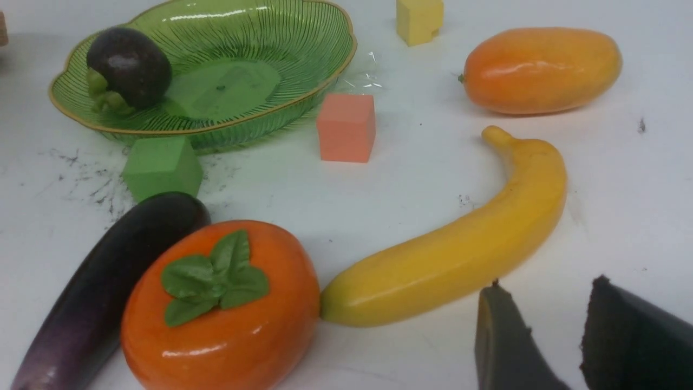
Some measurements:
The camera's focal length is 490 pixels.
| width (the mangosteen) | 66 millimeters. |
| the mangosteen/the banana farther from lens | The mangosteen. |
